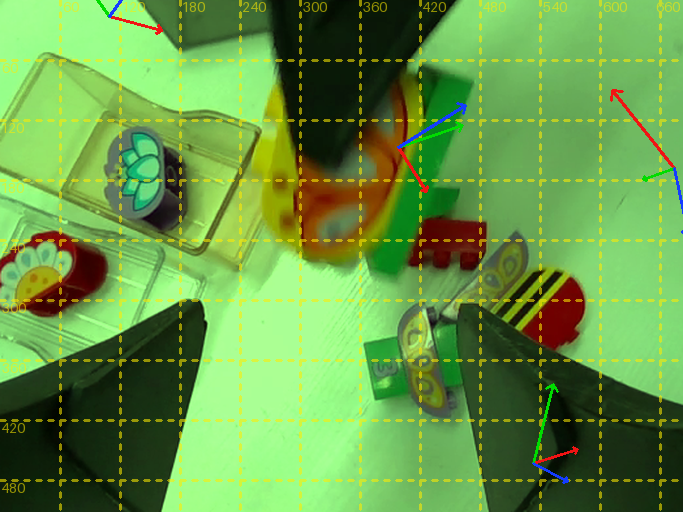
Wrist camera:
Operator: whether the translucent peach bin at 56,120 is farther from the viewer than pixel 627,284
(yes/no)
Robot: yes
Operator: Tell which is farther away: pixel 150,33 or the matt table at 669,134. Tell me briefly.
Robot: That would be pixel 150,33.
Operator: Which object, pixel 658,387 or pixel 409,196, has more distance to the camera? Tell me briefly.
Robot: Pixel 658,387 lies farther out.
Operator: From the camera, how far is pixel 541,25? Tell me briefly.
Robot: The depth is 0.346 meters.
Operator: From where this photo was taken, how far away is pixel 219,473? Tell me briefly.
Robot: Its depth is about 0.309 meters.
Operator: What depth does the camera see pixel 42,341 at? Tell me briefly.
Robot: It's roughly 0.345 meters from the lens.
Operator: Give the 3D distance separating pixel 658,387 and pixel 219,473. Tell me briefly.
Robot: Looks like 0.261 meters.
